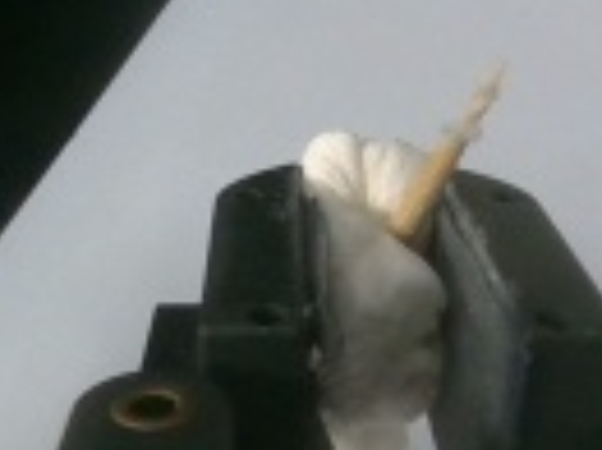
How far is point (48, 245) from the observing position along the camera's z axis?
0.439 metres

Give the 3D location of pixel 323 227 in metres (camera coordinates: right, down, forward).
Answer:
(0.002, 0.000, 0.107)

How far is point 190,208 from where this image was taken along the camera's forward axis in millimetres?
372

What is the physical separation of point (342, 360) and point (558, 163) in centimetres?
17.9

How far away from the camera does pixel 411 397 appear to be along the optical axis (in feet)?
0.339

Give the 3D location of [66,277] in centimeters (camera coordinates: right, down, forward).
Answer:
(-9.7, 2.2, 41.1)

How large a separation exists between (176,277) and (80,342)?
0.053 meters

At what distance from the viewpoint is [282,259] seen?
90 millimetres

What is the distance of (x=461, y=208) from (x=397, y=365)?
17 mm

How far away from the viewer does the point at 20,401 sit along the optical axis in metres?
0.388

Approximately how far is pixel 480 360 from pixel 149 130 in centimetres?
35.3

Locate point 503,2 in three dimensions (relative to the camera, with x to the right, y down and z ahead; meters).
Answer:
(0.062, -0.069, 0.309)

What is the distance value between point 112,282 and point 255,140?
79 millimetres

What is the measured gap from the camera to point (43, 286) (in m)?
0.421

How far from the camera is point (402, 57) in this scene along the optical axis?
331mm

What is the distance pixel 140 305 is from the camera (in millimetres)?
363

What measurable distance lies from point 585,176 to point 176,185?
18.0cm

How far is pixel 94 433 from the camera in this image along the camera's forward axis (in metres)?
0.068
